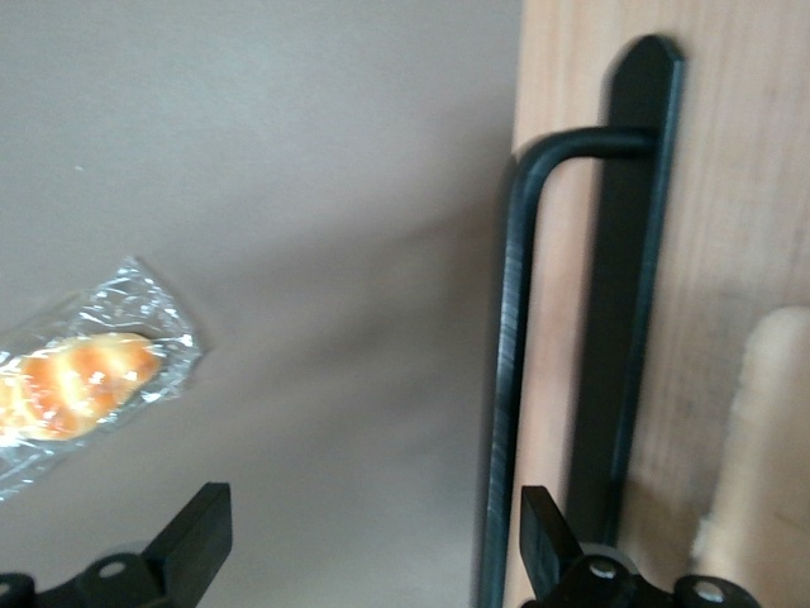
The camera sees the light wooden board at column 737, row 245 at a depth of 0.105 m.
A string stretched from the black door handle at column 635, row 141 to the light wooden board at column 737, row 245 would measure 0.036 m.
